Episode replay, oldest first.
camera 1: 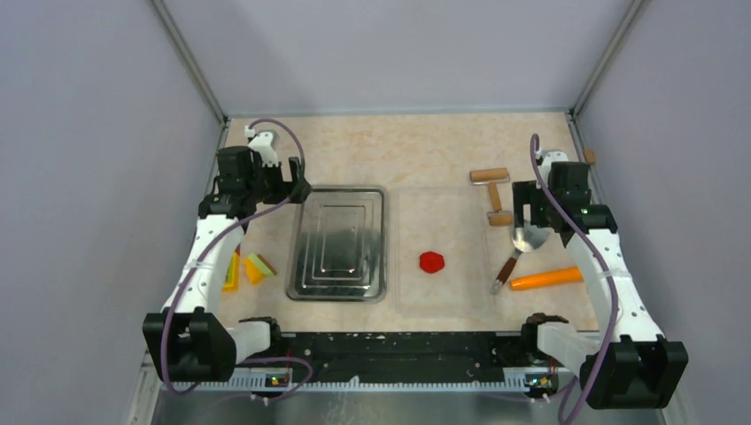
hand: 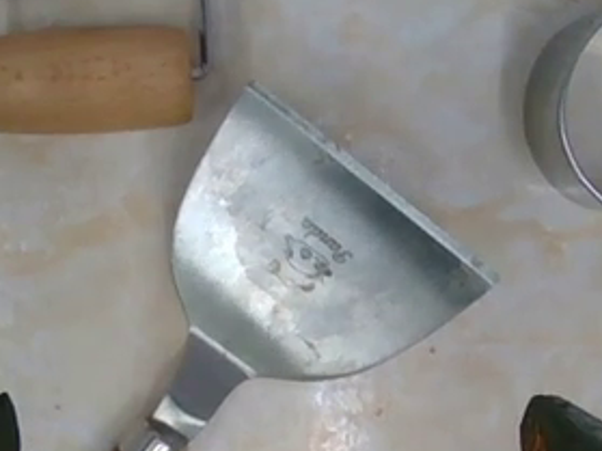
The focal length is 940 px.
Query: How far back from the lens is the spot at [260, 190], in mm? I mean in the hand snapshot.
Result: 272
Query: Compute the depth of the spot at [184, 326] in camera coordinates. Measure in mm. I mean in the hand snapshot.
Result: 297
